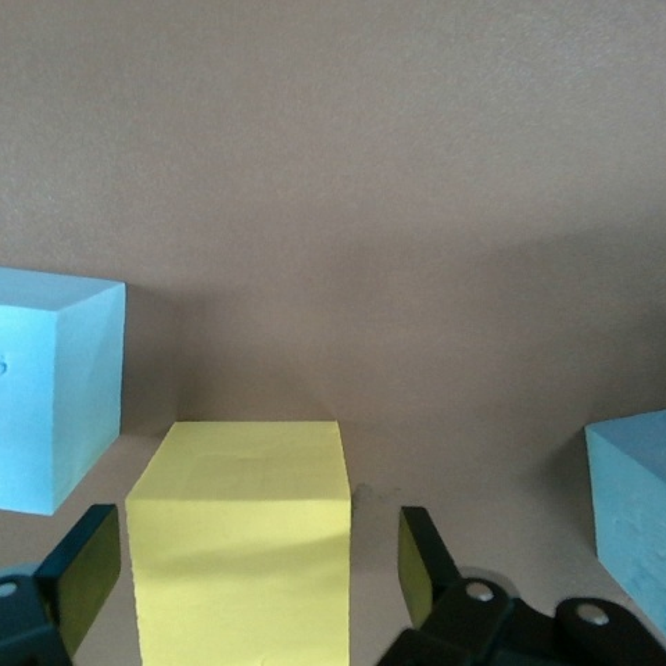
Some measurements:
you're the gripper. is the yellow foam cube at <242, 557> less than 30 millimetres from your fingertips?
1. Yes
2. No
1
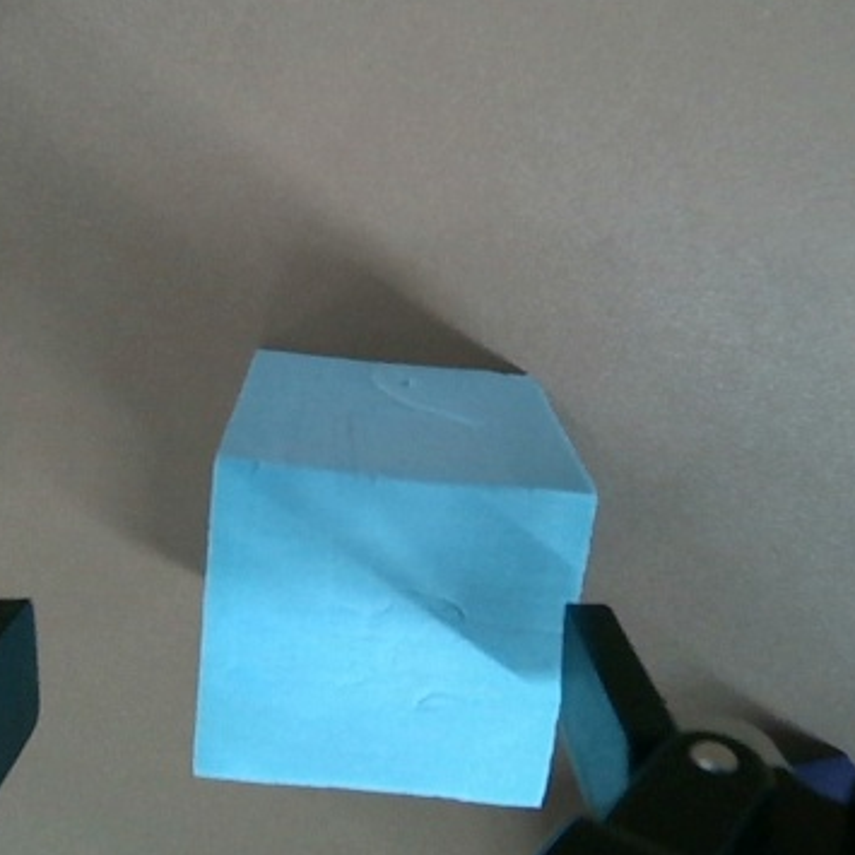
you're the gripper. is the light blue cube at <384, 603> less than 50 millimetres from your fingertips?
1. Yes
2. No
1
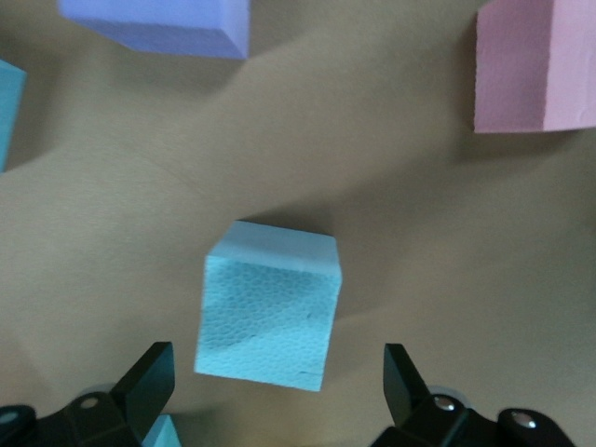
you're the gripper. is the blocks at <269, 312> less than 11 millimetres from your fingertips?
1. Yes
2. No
2
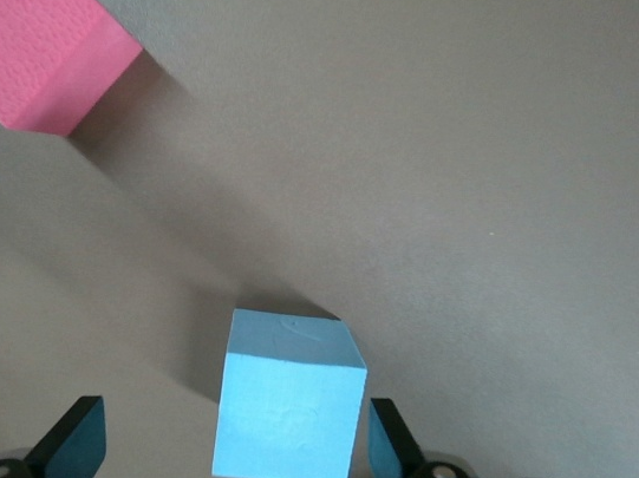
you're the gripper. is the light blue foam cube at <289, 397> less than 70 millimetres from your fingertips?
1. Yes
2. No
1
